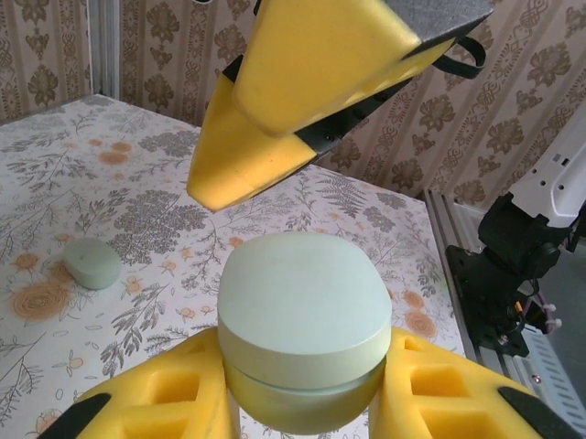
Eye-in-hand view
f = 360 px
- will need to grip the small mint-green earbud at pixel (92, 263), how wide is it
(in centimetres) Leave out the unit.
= 5.9
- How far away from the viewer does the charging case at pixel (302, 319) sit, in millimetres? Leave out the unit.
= 68
